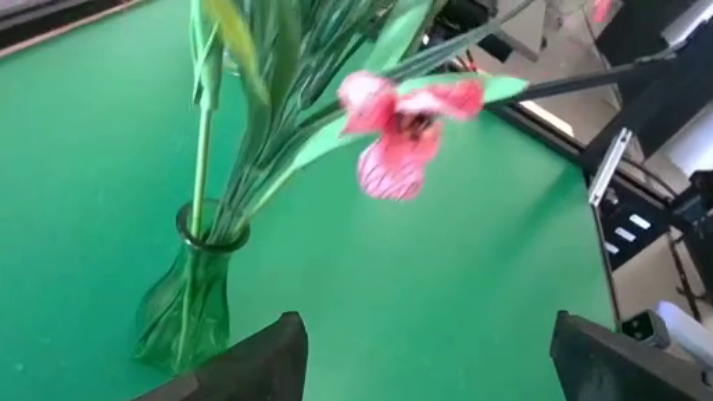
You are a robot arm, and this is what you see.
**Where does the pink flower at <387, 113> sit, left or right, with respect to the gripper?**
Left, that's it.

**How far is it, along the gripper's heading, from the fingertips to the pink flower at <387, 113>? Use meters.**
Estimated 0.019 meters.

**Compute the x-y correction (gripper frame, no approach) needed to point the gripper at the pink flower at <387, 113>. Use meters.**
Move 0.012 meters to the left and 0.050 meters up.

